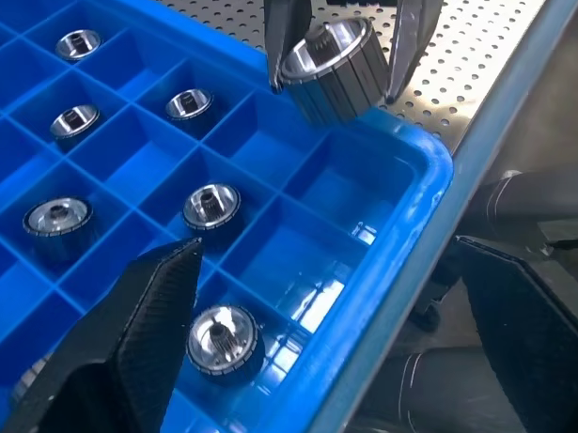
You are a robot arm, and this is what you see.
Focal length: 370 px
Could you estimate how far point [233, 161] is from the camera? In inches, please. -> That's 9.3 in.
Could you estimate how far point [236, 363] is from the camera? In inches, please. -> That's 6.4 in.
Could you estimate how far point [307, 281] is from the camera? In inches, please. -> That's 7.9 in.
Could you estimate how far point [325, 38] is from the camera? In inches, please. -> That's 5.3 in.
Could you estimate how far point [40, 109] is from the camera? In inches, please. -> That's 9.2 in.
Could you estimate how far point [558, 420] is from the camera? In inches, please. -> That's 2.5 in.
